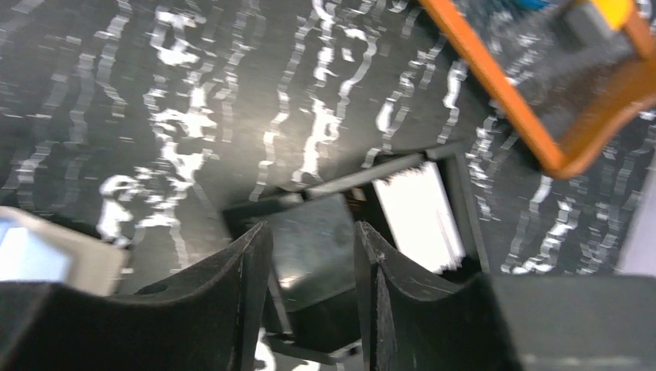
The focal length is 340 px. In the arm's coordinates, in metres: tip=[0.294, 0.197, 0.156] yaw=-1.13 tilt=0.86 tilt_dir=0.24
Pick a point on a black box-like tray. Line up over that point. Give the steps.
Black box-like tray: at (325, 240)
Going straight down, the gripper lands at: (292, 213)
Error right in the picture ≈ 0.039 m
Error up in the picture ≈ -0.034 m
Picture right, in the arm's axes = (cos(yaw), sin(yaw)) = (cos(-1.13), sin(-1.13)) = (0.427, -0.904)
Picture up, in the arm's axes = (-sin(yaw), cos(yaw)) = (0.904, 0.427)
Move = error right × picture right + error up × picture up = 0.039 × (0.427, -0.904) + (-0.034) × (0.904, 0.427) = (-0.014, -0.050) m
Goal = tip + move = (0.294, 0.197) + (-0.014, -0.050) = (0.280, 0.147) m
Distance to move = √((-0.014)² + (-0.050)²) = 0.052 m
Already lined up (within 0.02 m)? 0.052 ≥ 0.02, so no
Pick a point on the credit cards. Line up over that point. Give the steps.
Credit cards: at (418, 217)
Going straight down, the gripper lands at: (292, 213)
Error right in the picture ≈ 0.101 m
Error up in the picture ≈ -0.009 m
Picture right, in the arm's axes = (cos(yaw), sin(yaw)) = (cos(-1.13), sin(-1.13)) = (0.427, -0.904)
Picture up, in the arm's axes = (-sin(yaw), cos(yaw)) = (0.904, 0.427)
Move = error right × picture right + error up × picture up = 0.101 × (0.427, -0.904) + (-0.009) × (0.904, 0.427) = (0.035, -0.095) m
Goal = tip + move = (0.294, 0.197) + (0.035, -0.095) = (0.329, 0.102) m
Distance to move = √(0.035² + (-0.095)²) = 0.101 m
Already lined up (within 0.02 m)? 0.101 ≥ 0.02, so no
